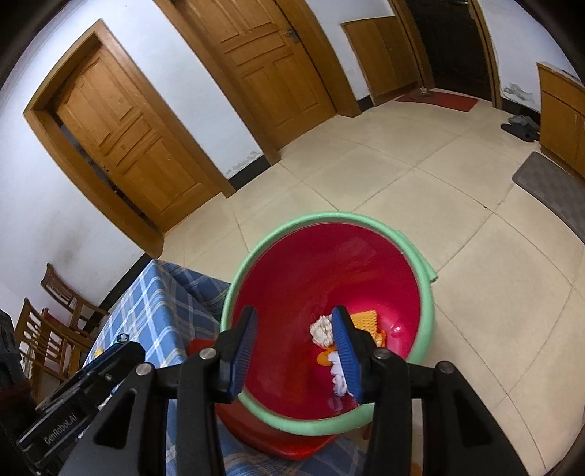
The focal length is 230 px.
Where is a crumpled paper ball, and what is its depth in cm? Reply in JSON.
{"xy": [322, 329], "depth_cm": 39.2}
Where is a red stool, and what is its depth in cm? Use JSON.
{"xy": [293, 445], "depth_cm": 18.1}
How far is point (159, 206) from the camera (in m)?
1.793
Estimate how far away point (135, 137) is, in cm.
130.6
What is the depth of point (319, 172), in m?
1.352
